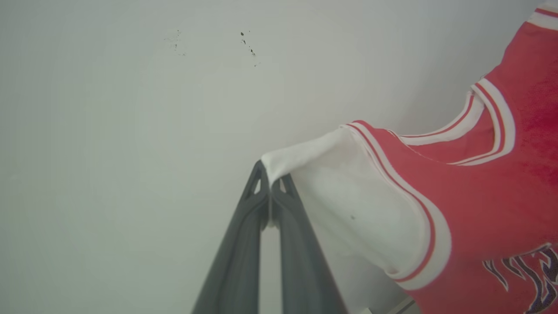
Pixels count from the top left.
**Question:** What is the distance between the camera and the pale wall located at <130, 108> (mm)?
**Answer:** Around 298 mm.

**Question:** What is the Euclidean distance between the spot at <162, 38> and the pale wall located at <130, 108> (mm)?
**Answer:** It comes to 107 mm.

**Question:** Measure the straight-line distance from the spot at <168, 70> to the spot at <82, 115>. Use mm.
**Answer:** Roughly 133 mm.

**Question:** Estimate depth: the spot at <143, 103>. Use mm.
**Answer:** About 300 mm from the camera.

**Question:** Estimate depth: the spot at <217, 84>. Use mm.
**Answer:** Roughly 322 mm from the viewpoint.

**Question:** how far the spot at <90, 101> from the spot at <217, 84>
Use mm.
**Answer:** About 172 mm apart.

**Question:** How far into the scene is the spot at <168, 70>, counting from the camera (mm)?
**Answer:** Depth: 300 mm.

